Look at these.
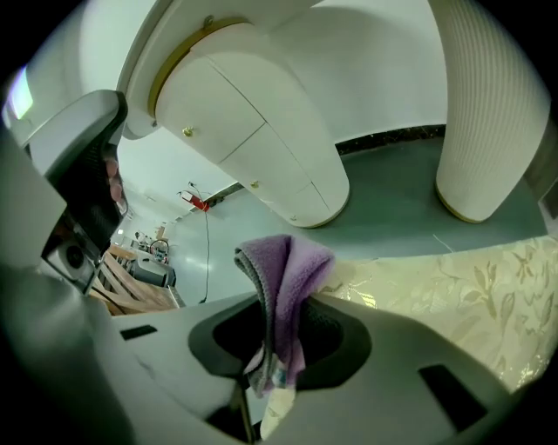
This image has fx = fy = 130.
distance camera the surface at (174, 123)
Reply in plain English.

21.1 cm or so.

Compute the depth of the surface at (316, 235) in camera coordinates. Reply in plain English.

61.3 cm.

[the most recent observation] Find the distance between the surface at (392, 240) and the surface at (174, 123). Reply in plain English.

About 75.2 cm.

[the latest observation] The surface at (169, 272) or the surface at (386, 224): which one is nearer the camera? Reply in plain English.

That's the surface at (386, 224).

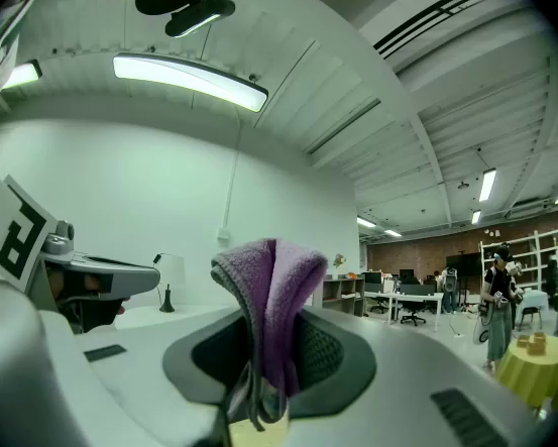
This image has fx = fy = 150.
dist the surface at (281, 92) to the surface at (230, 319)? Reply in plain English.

Somewhere around 162.5 cm.

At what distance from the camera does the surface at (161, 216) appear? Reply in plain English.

Maybe 94.0 cm.

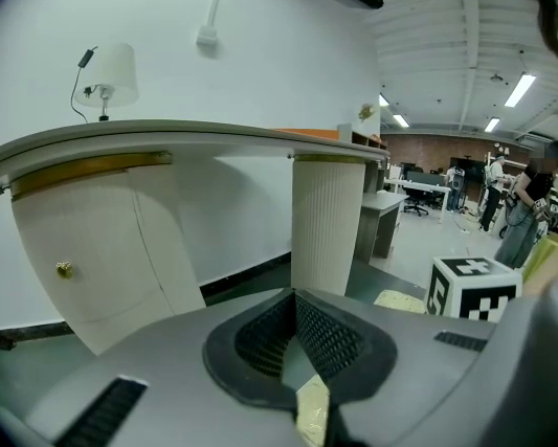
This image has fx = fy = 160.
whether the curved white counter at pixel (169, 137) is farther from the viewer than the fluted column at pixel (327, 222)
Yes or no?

No.

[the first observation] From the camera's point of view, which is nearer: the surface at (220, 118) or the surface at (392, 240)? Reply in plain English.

The surface at (220, 118) is in front.

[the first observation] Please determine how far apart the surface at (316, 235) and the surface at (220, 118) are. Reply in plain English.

Approximately 57.0 cm.

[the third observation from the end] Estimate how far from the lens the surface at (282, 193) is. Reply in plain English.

It's 42.8 cm away.

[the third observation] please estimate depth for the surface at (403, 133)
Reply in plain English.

Somewhere near 365.5 cm.

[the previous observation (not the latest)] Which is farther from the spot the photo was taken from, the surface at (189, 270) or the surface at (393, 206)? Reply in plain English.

Probably the surface at (393, 206).

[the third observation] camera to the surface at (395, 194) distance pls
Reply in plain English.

It's about 151.8 cm away.

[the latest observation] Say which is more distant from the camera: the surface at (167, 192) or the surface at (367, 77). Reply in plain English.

Farther: the surface at (367, 77)

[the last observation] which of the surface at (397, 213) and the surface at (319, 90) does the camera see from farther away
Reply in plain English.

the surface at (397, 213)

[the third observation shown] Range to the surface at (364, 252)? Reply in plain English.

About 119.4 cm.

